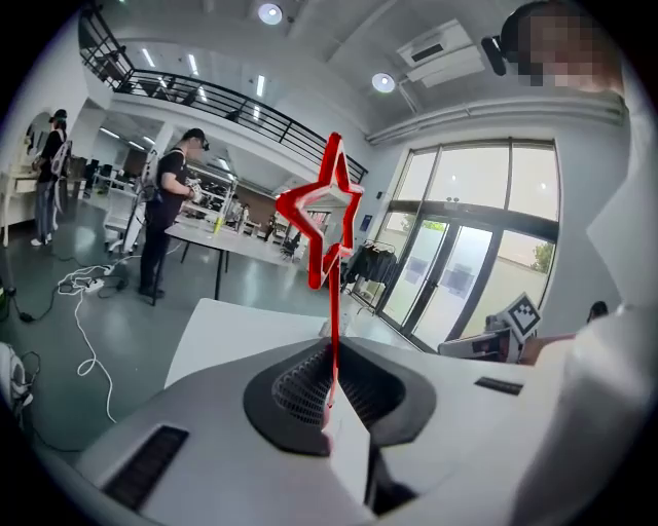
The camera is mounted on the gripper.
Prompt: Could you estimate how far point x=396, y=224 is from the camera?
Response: It's about 3.53 m away.

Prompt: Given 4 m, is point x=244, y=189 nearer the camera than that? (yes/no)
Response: No.

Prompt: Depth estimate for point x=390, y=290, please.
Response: It's about 3.19 m away.

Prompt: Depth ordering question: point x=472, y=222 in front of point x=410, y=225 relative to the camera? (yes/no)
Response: Yes.

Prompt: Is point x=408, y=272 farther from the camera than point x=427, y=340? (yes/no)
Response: Yes.

